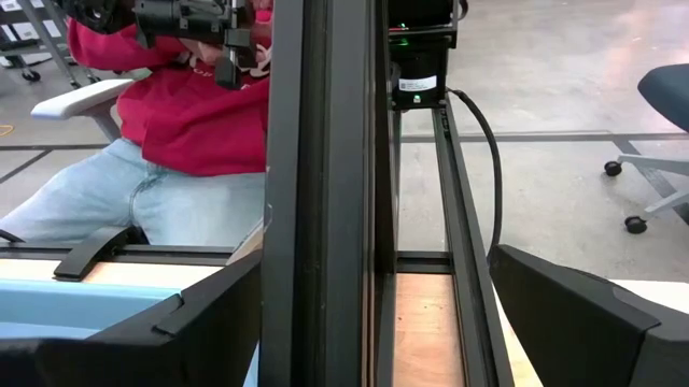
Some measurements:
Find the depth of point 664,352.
Maybe 0.2 feet.
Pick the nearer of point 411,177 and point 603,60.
It looks like point 411,177 is nearer.
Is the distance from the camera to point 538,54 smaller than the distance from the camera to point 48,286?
No.
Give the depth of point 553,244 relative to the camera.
Roughly 4.2 feet from the viewpoint.
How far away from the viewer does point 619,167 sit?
Depth: 5.0 feet.
